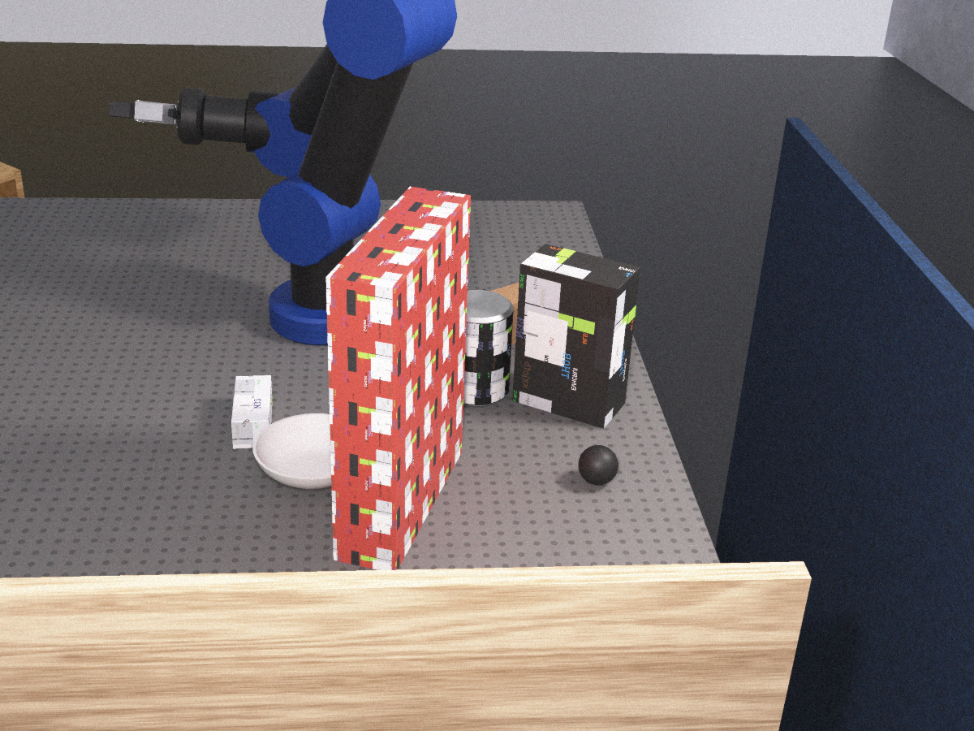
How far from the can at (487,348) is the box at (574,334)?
approx. 0.3 feet

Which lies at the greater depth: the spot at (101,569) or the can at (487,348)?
the can at (487,348)

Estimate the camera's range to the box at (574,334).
approx. 4.2 feet

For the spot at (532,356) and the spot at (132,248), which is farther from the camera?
the spot at (132,248)

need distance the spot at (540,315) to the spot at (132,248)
approx. 2.2 feet

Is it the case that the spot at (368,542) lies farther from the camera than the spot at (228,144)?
nope

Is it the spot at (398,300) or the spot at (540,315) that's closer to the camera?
the spot at (398,300)

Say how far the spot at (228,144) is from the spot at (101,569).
approx. 12.0 feet

